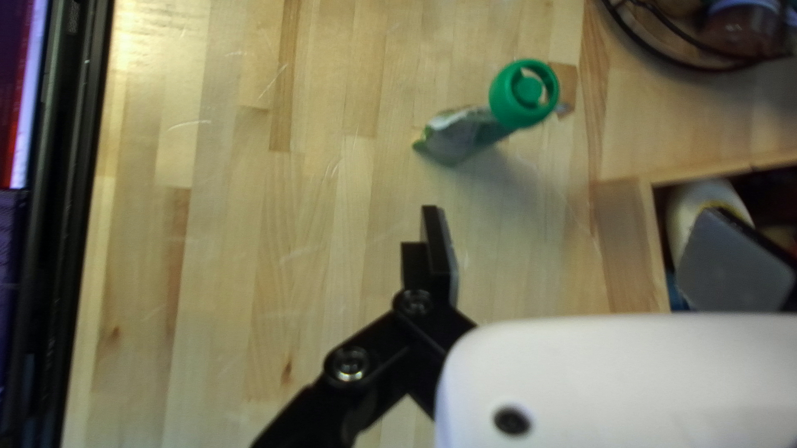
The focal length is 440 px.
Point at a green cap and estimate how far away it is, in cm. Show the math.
Position in the image: (519, 109)
Opposite edges: (492, 111), (555, 74)
Size in pixels = sqrt((555 - 492)^2 + (111 - 74)^2) = 73 px
Real size: about 3.4 cm
Distance from the camera = focal length * real size / size in pixels = 440 * 3.4 / 73 = 20.5 cm
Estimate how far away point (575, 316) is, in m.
0.377
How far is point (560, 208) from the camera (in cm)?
37.5
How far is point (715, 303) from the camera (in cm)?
13.4
